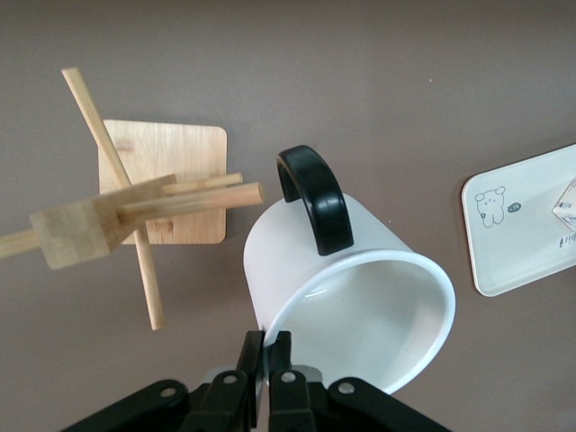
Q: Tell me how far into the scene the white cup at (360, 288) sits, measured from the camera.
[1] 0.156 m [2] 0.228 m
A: 2
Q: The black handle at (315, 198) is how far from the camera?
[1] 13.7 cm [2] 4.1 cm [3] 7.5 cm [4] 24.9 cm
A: 1
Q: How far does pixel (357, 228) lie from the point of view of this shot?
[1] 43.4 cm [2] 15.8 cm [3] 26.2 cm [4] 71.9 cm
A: 2
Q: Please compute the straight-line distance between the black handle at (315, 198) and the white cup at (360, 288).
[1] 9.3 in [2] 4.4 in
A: 2
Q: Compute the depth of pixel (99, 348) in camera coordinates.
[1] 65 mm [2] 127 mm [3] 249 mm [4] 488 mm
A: 4
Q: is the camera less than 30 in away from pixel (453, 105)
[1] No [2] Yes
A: 2
